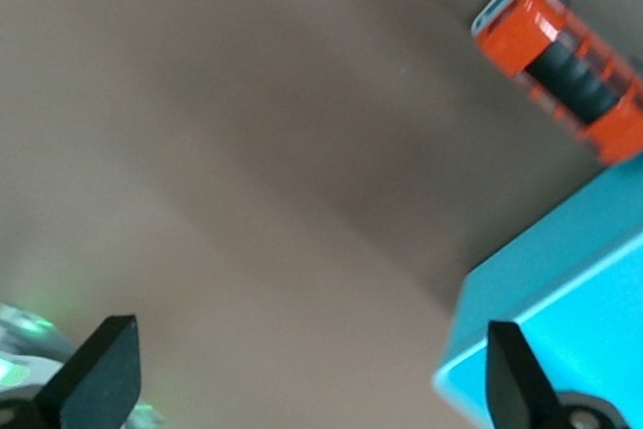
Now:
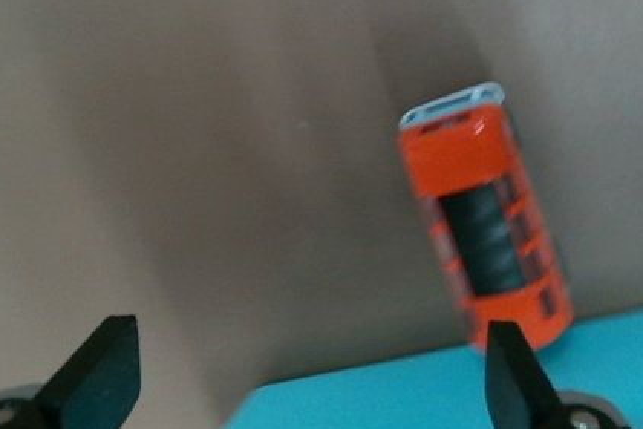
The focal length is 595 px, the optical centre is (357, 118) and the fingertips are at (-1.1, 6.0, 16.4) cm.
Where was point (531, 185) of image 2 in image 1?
[590, 26]
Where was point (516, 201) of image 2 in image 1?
[582, 43]
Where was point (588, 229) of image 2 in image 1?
out of view
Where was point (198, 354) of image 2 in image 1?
[413, 271]
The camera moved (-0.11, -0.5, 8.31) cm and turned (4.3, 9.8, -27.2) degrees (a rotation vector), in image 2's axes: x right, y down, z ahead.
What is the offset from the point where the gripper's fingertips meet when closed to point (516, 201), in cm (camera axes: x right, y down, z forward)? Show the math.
Match in image 1: (582, 43)
Lens distortion: small
Without the rotation = (582, 43) rotated by (-4.3, -9.8, 27.2) degrees = (474, 171)
Shift in x = 474 - 516 = -42 px
Pixels from centre = 474 - 357 = 117 px
Depth = (focal length * move right - pixels from centre * move ahead) / shift = (595 * (-0.11) - 117 * 8.31) / (-42) = (-65.45 - 972.27) / (-42) = -1037.72 / (-42) = 24.7 cm
Right of the camera = (x - centre x) * depth / focal length = (516 - 357) * 24.7 / 595 = 6.6 cm
Down from the camera = (y - centre y) * depth / focal length = (201 - 118) * 24.7 / 595 = 3.4 cm
Offset = (right, down, depth) - fingertips = (6.6, 3.4, 24.7) - (-1.1, 6.0, 16.4) = (7.7, -2.6, 8.3) cm
Would the fingertips close on that exact spot? no
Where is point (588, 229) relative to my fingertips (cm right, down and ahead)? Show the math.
Match in image 1: out of view, so can't triangulate
Depth by eye: about 29.9 cm
Right of the camera = (x - centre x) * depth / focal length = (588 - 357) * 29.9 / 595 = 11.6 cm
Down from the camera = (y - centre y) * depth / focal length = (229 - 118) * 29.9 / 595 = 5.6 cm
Offset = (right, down, depth) - fingertips = (11.6, 5.6, 29.9) - (-1.1, 6.0, 16.4) = (12.7, -0.4, 13.5) cm
Would the fingertips close on that exact spot? no
